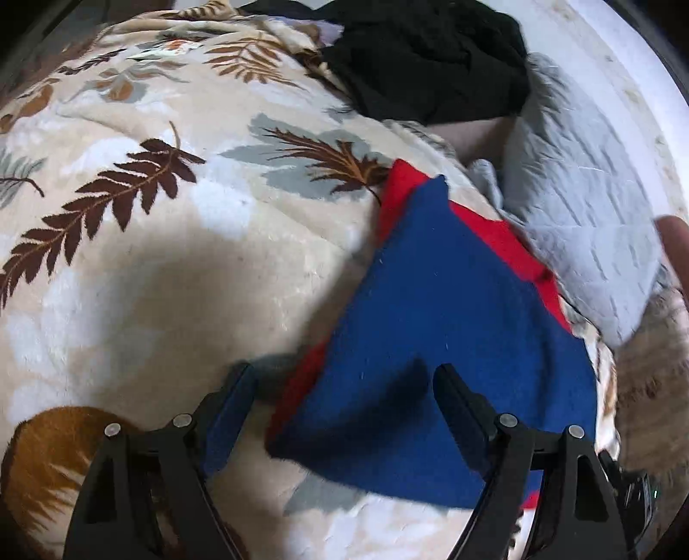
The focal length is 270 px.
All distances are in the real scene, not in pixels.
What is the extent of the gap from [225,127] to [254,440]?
0.717 ft

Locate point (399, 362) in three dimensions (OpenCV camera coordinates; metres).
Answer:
(0.026, 0.031, 0.119)

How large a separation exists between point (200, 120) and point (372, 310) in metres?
0.20

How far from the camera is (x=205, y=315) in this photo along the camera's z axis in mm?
108

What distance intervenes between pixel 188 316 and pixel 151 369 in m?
0.03

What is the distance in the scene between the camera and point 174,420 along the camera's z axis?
0.218 ft

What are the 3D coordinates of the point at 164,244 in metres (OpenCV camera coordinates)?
(-0.091, -0.026, 0.110)

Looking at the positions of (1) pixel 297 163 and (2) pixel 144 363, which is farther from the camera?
(1) pixel 297 163

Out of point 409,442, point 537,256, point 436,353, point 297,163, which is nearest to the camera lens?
point 409,442

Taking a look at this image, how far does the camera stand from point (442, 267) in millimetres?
158

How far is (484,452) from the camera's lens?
62 mm

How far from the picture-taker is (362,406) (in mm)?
106

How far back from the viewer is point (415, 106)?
30.7 cm

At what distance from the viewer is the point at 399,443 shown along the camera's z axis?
0.10 meters

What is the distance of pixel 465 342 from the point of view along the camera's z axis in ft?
0.47

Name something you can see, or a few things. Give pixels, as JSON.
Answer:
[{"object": "grey quilted pillow", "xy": [594, 224]}]

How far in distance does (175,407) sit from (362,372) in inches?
3.23

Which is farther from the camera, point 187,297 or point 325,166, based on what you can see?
point 325,166
